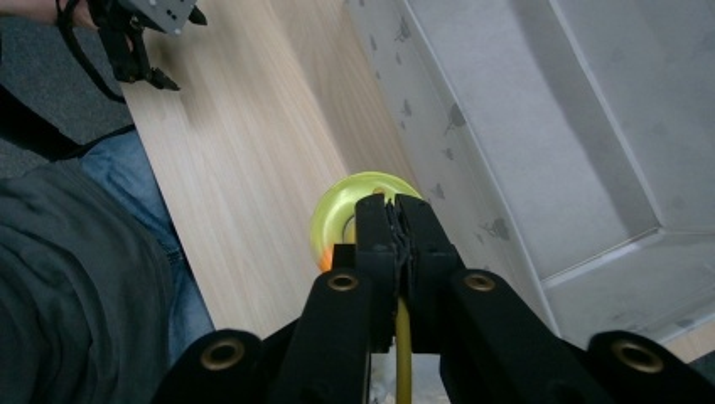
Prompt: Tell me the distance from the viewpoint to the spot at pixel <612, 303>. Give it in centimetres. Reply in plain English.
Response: Seen from the camera, the spot at pixel <612, 303> lies at a depth of 34.7 centimetres.

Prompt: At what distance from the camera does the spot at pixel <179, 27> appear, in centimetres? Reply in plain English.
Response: Seen from the camera, the spot at pixel <179, 27> lies at a depth of 37.1 centimetres.

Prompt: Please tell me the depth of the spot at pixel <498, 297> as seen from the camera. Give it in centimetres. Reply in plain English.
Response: The depth of the spot at pixel <498, 297> is 6.7 centimetres.

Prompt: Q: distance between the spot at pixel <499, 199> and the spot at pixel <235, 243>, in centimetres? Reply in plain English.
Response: The Euclidean distance from the spot at pixel <499, 199> to the spot at pixel <235, 243> measures 32.6 centimetres.

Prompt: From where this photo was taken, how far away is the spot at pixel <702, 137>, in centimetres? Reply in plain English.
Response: Seen from the camera, the spot at pixel <702, 137> lies at a depth of 38.8 centimetres.

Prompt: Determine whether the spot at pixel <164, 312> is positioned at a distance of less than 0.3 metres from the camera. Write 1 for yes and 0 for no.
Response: 0

